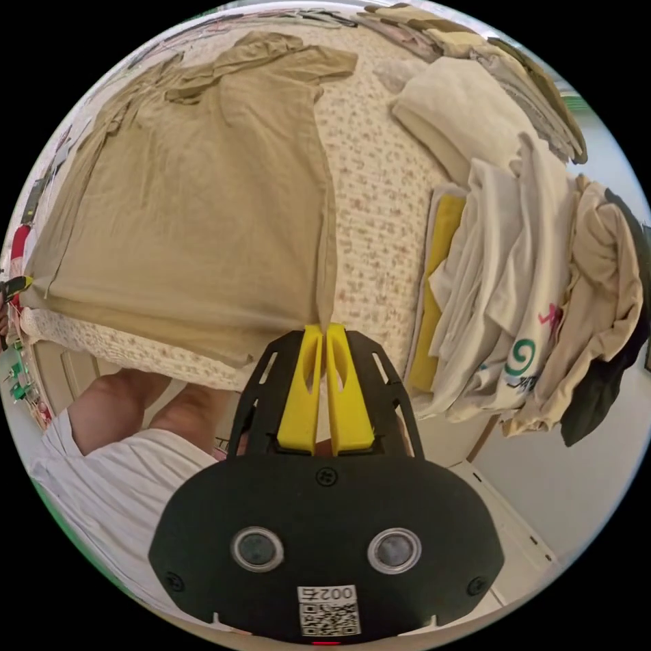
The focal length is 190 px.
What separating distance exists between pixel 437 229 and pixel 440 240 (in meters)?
0.02

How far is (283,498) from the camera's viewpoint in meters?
0.04

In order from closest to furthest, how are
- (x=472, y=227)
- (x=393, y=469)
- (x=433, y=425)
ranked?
1. (x=393, y=469)
2. (x=472, y=227)
3. (x=433, y=425)

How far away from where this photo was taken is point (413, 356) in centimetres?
26.5

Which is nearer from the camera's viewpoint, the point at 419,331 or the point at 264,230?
the point at 264,230

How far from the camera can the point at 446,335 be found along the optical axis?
0.632ft

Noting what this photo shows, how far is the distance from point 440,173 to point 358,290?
24.9cm

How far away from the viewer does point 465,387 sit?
18.1 centimetres

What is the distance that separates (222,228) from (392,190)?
21.6 cm

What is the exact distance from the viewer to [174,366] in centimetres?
21.9

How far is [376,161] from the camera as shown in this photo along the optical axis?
20.0cm

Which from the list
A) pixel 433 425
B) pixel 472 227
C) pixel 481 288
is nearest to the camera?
pixel 481 288

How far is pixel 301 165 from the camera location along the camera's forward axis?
0.555ft

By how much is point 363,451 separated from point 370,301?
0.20m

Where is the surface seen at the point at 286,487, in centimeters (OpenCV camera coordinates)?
(-1.1, 4.4, 4.1)

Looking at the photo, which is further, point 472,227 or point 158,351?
point 158,351

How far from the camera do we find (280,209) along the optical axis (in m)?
0.17

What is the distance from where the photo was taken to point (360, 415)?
0.07 meters

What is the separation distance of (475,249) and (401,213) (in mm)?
109

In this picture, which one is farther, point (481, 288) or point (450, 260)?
point (450, 260)

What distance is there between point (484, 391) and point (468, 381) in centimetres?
2.5

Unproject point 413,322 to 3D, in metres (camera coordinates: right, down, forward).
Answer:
(0.129, -0.005, 0.264)

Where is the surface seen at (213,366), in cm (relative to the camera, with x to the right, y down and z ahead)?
(-15.3, 5.5, 23.3)
